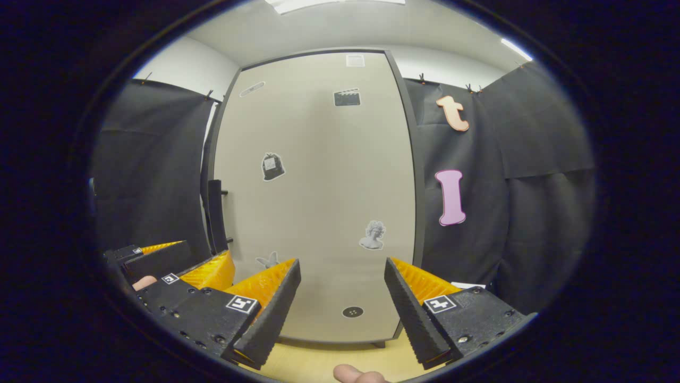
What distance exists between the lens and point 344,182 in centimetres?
23.8

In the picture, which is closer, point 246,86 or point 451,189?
point 246,86

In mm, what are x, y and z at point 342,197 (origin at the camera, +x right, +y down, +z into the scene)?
(10, -16, 239)

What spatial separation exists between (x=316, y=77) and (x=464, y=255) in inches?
37.00

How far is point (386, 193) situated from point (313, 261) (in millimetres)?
153

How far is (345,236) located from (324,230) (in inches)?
1.18

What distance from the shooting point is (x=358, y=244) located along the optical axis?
0.785 feet

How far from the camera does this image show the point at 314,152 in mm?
242

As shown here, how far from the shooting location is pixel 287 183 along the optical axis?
0.248 metres

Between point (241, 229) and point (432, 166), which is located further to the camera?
point (432, 166)

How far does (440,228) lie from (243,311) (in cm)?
78.2

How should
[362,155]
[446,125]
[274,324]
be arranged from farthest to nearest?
[446,125] → [362,155] → [274,324]

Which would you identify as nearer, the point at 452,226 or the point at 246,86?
the point at 246,86

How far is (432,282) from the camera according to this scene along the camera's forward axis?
3.70 inches

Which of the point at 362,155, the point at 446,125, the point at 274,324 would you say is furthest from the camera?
the point at 446,125

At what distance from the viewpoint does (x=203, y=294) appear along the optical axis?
0.223 ft

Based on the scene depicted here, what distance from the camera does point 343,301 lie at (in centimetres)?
24.7

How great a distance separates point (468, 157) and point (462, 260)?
1.823 feet

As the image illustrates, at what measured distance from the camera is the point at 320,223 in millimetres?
245

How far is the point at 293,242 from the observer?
251 mm

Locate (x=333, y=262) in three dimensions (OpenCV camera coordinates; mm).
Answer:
(-2, 90, 245)

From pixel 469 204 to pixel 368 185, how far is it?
70.2cm

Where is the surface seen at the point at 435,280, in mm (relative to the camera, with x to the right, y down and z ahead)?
(68, 56, 96)
